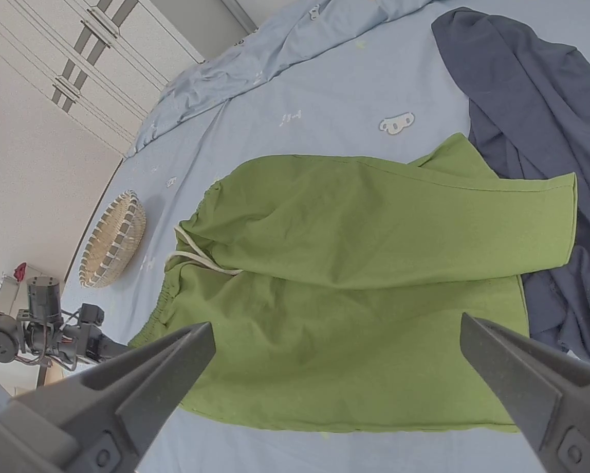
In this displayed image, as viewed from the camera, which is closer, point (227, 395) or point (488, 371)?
point (488, 371)

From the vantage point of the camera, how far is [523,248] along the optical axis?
0.526ft

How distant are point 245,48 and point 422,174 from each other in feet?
2.491

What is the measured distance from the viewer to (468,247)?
194 millimetres

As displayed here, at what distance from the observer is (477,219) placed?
200 mm

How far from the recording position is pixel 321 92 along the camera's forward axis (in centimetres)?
45.7

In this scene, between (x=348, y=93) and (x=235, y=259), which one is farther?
(x=348, y=93)

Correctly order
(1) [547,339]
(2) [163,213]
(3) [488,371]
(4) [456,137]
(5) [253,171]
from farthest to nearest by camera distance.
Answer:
(2) [163,213] > (5) [253,171] > (4) [456,137] > (1) [547,339] > (3) [488,371]

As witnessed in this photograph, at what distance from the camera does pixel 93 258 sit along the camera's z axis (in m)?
0.691

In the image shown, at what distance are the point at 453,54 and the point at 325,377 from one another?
0.447 m

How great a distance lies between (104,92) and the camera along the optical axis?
1.494 meters

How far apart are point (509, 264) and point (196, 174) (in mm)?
618

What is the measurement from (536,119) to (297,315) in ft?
1.093

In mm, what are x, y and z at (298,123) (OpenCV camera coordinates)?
(4, -202, 454)

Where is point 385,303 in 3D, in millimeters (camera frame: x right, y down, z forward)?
(83, 65, 240)

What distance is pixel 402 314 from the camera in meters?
0.227

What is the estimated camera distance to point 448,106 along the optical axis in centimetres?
28.1

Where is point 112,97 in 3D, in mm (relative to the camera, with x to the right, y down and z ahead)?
(-1305, -905, 1522)

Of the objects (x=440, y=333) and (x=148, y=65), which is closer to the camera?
(x=440, y=333)

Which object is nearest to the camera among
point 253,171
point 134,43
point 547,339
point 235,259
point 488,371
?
point 488,371

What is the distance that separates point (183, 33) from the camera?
107.2cm

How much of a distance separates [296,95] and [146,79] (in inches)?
55.47

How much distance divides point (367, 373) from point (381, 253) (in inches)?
4.35
